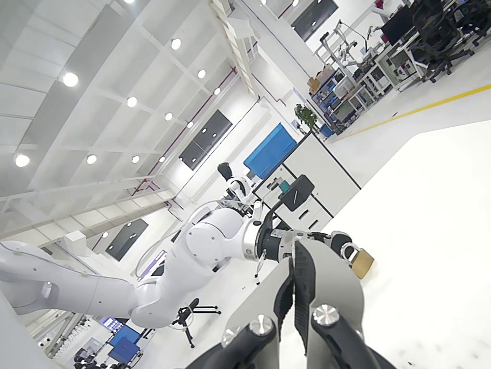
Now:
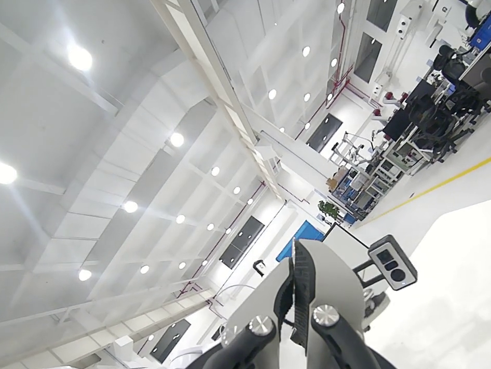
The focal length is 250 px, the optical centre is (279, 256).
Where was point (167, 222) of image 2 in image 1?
[116, 103]
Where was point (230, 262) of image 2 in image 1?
[191, 162]
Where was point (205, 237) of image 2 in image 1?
[162, 129]
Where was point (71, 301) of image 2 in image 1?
[10, 190]
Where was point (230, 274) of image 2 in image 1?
[191, 175]
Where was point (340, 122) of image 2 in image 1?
[335, 6]
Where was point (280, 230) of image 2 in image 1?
[250, 132]
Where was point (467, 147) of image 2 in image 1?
[462, 71]
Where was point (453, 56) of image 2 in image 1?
out of view
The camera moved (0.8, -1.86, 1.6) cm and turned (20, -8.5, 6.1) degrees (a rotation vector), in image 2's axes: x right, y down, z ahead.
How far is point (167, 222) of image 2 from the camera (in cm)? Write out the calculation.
In image 1: (116, 103)
Lens distortion: too large to triangulate
Estimated depth ≈ 468.6 cm
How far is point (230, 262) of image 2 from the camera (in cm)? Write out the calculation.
In image 1: (191, 162)
Lens distortion: small
Corrected for the turn = (191, 162) rotated by (-20, 8.5, -6.1) degrees = (231, 262)
Parallax in x = 231 − 230 = 1 px, too small to triangulate
Estimated depth ≈ 653.0 cm
